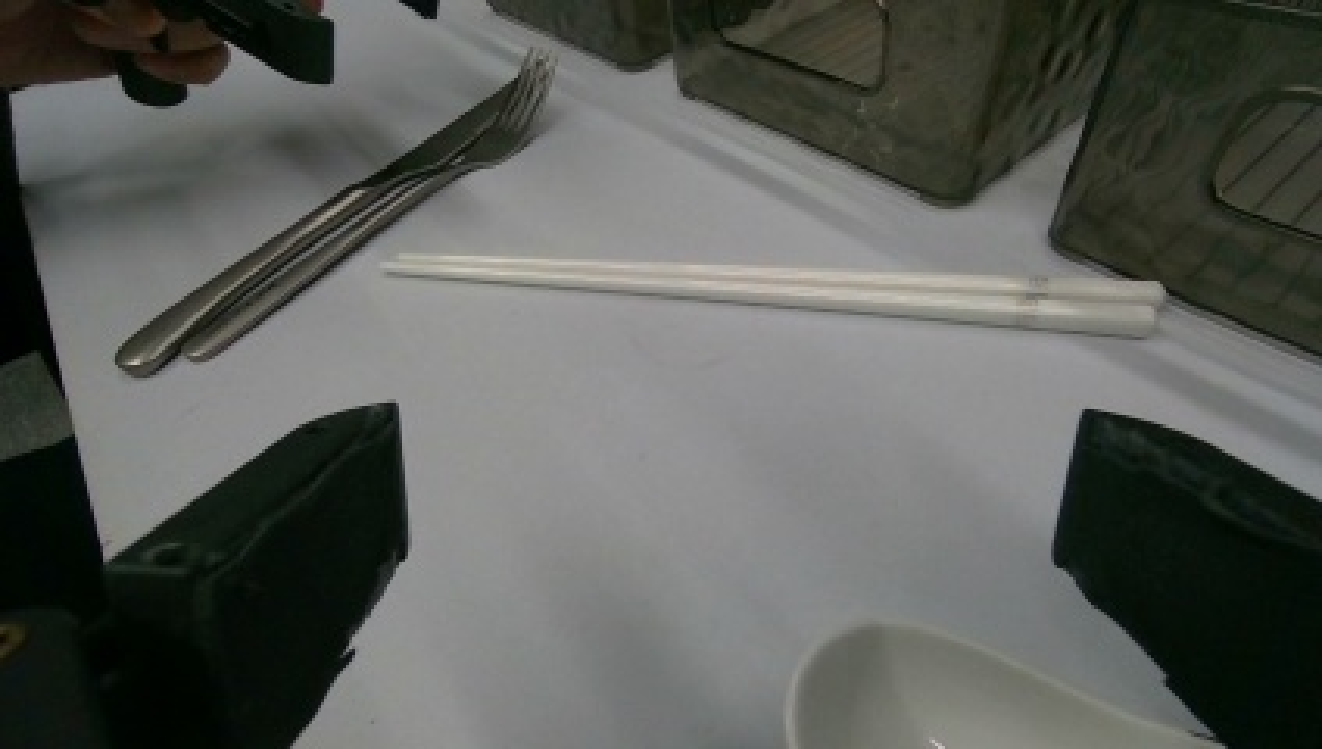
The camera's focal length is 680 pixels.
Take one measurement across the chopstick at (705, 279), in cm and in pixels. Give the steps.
Actual span ≈ 24.6 cm
Edge pixels: (394, 259), (1154, 310)
Span in the image = √((1154 − 394)² + (310 − 259)²) = 762 px
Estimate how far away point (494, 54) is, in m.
0.373
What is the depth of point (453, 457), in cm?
18.9
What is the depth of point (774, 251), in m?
0.227
